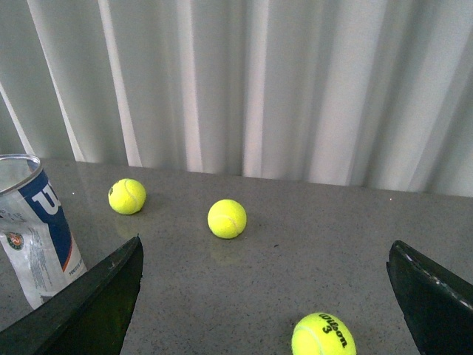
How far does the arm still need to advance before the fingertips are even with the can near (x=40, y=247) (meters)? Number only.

0.151

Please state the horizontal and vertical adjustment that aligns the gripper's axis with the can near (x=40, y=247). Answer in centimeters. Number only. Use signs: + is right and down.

[-21.3, 14.2]

